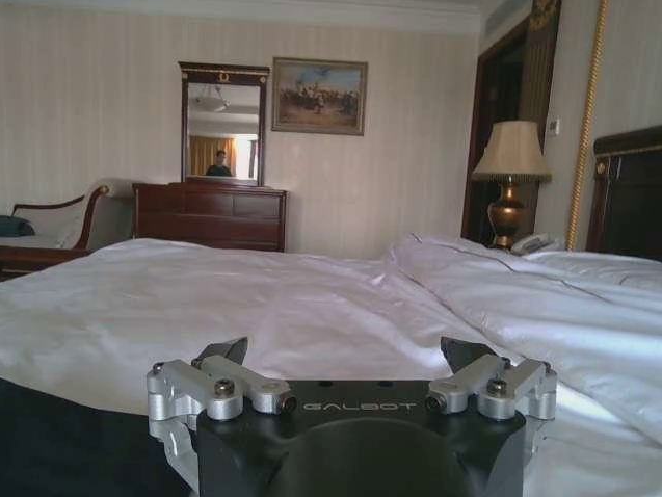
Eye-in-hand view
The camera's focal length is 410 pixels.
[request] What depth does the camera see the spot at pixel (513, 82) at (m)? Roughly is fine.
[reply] 3.3
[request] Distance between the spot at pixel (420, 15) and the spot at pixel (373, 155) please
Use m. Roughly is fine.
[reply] 1.2
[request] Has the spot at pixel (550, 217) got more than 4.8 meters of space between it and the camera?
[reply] nope
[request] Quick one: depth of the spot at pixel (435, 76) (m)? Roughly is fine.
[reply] 3.5
